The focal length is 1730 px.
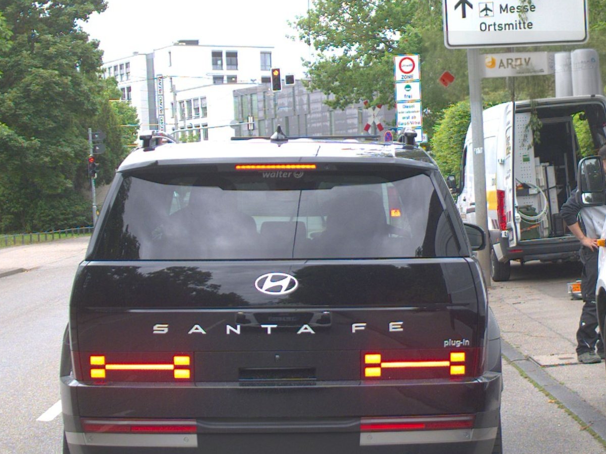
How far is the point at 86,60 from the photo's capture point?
60070 millimetres

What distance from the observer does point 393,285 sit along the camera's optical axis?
6.60 meters

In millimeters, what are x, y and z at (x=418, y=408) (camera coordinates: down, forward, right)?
(694, 6644, 443)

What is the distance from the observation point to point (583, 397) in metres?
12.1

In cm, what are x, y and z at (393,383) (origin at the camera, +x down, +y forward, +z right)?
(60, 665, 35)

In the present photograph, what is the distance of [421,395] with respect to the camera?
21.8ft

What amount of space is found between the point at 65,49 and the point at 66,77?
1.24 metres

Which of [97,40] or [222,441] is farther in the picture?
[97,40]

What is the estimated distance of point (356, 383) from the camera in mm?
6617

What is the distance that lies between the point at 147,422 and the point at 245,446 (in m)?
0.39

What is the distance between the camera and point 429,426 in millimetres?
6674

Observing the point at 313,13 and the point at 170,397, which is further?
the point at 313,13

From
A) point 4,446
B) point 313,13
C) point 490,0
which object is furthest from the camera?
point 313,13

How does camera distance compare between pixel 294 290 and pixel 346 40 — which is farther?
pixel 346 40

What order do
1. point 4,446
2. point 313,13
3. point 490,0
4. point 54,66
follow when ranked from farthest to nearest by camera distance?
1. point 313,13
2. point 54,66
3. point 490,0
4. point 4,446

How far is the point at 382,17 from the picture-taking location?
64.8 meters

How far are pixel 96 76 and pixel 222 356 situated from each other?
5466 cm

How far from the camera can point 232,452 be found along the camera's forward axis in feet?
21.9

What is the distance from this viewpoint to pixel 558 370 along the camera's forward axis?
13.8 meters

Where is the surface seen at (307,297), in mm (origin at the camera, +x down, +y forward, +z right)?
(266, 6567, 16)

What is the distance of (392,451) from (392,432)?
0.07 m

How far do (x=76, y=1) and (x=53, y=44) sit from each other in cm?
188

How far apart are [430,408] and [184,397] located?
0.95 metres
